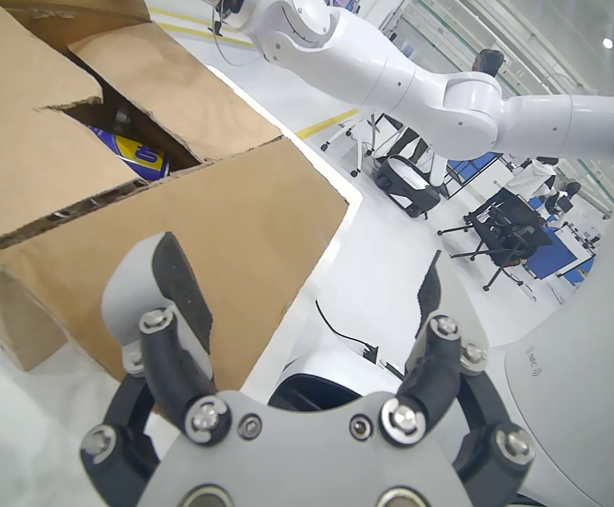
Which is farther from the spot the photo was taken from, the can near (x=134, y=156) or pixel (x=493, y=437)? The can near (x=134, y=156) is further away.
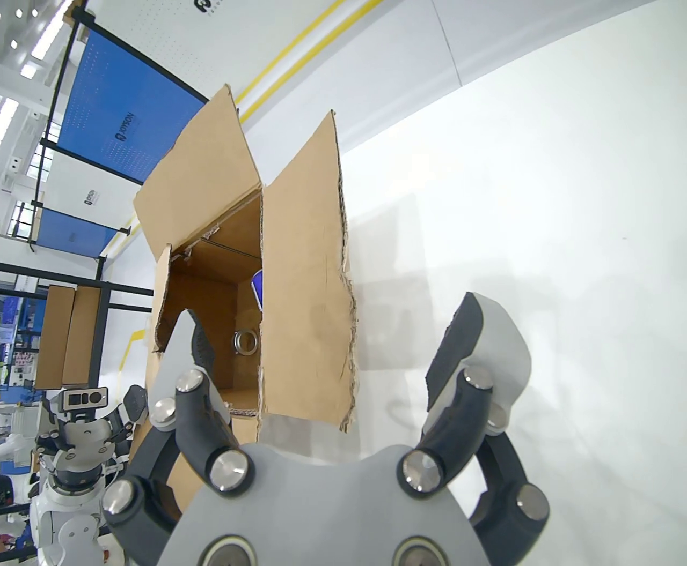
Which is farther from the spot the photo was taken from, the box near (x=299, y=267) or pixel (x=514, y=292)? Pixel (x=514, y=292) is further away.
